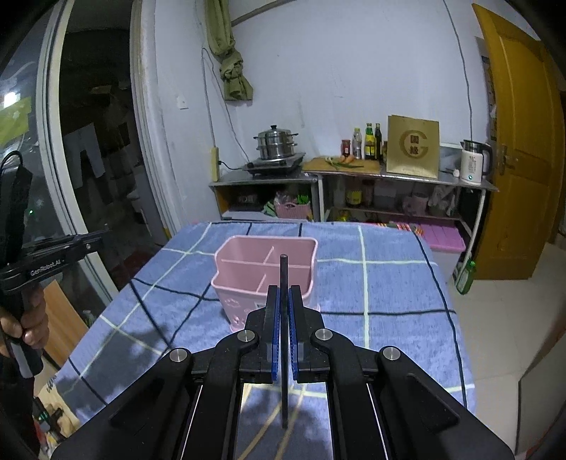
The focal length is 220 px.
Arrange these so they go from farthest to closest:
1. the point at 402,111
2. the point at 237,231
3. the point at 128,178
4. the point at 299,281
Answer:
the point at 128,178
the point at 402,111
the point at 237,231
the point at 299,281

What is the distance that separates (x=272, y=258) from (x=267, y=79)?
161.7cm

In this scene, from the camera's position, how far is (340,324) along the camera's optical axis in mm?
335

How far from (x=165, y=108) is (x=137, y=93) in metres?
0.257

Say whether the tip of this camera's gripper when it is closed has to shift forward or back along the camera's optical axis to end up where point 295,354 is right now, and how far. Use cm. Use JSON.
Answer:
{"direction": "back", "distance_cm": 5.7}

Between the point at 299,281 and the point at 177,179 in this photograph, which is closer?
the point at 299,281

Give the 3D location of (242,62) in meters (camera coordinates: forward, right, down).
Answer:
(1.276, -0.308, -1.370)

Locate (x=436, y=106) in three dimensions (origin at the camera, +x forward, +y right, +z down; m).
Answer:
(1.007, 1.067, -0.905)

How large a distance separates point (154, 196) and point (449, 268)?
2.014 metres

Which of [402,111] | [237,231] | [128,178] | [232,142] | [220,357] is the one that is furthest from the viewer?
[128,178]

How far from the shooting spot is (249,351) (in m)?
0.073

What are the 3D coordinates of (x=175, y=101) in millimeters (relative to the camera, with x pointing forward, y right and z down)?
(1016, -641, -825)

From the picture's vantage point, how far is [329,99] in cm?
130.3

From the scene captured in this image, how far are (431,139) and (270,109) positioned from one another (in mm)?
1184

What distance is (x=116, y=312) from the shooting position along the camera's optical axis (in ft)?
1.308

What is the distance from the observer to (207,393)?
0.049 m

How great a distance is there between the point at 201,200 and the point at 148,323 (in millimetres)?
1132

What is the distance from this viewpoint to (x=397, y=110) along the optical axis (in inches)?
45.50

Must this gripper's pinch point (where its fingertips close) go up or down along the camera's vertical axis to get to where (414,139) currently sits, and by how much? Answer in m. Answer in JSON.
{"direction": "up", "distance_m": 0.529}

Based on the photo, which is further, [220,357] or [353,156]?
[353,156]

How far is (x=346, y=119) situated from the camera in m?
1.336

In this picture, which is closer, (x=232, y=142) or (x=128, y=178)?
(x=232, y=142)

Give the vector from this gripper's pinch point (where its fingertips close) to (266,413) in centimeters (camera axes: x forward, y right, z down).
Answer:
(8.9, -2.1, 19.5)

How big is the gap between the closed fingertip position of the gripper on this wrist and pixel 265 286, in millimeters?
197

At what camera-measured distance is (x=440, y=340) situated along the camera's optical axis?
0.252m

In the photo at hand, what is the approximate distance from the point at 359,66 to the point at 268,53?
0.698m

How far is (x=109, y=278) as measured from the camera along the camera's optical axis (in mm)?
872
